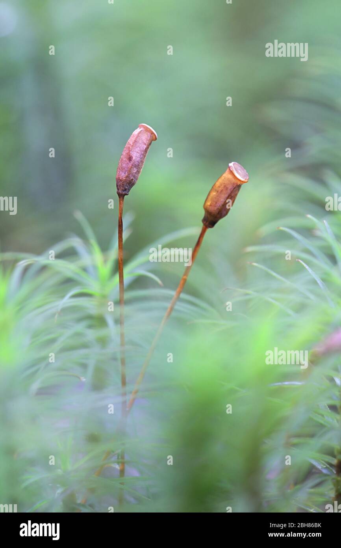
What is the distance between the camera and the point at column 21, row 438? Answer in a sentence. The photo places the point at column 21, row 438 at a depth of 4.5cm.
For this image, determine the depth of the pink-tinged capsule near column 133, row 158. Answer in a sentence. From where the picture was taken, the pink-tinged capsule near column 133, row 158 is about 4.9cm away.
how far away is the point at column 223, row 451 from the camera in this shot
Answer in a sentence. The camera is separated from the point at column 223, row 451 by 4.4cm.
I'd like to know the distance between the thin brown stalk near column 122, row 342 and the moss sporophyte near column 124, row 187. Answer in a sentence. A string stretched from the thin brown stalk near column 122, row 342 to the moss sporophyte near column 124, row 187 would measure 1.0cm.
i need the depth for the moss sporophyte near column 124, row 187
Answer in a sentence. The z-distance from the camera to the moss sporophyte near column 124, row 187 is 4.9cm.
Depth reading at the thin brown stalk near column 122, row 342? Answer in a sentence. Looking through the camera, the thin brown stalk near column 122, row 342 is about 4.9cm away.
